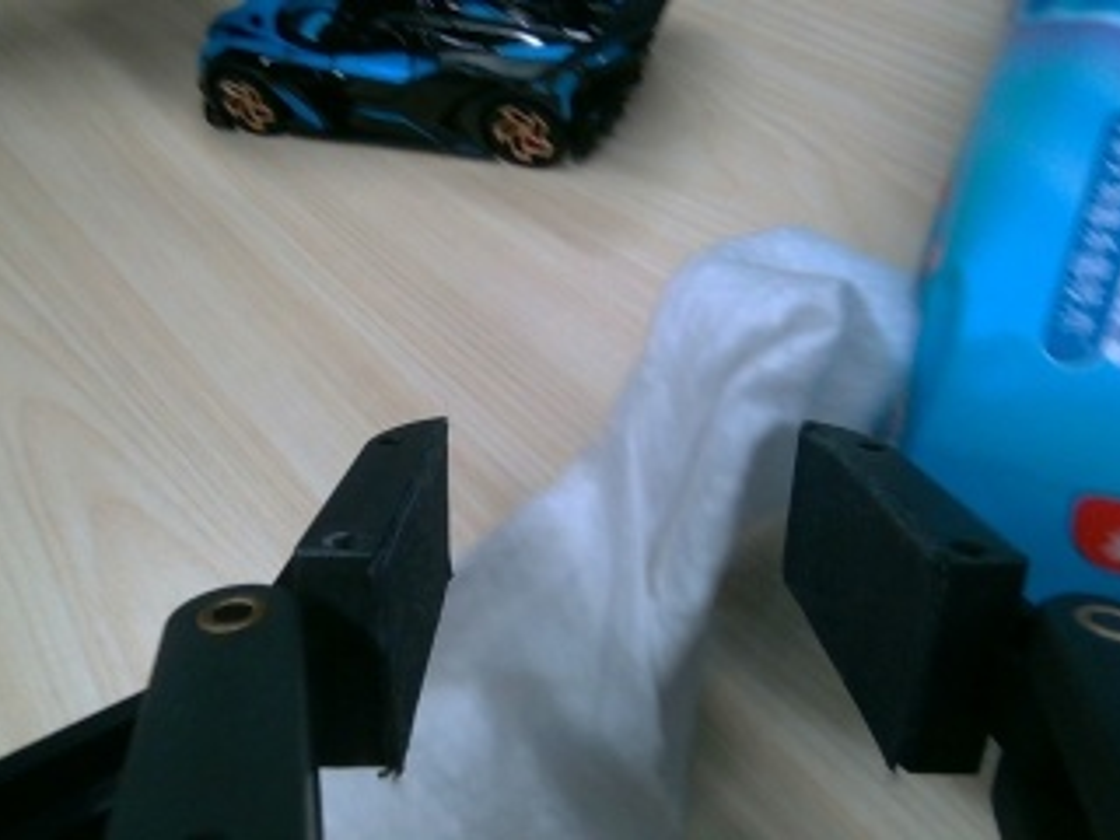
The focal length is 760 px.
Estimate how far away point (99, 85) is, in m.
0.26
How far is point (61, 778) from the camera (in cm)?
6.2
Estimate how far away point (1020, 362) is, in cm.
9.2
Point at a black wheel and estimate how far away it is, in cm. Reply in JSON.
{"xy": [523, 127], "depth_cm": 20.0}
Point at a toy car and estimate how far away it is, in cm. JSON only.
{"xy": [470, 78], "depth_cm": 19.4}
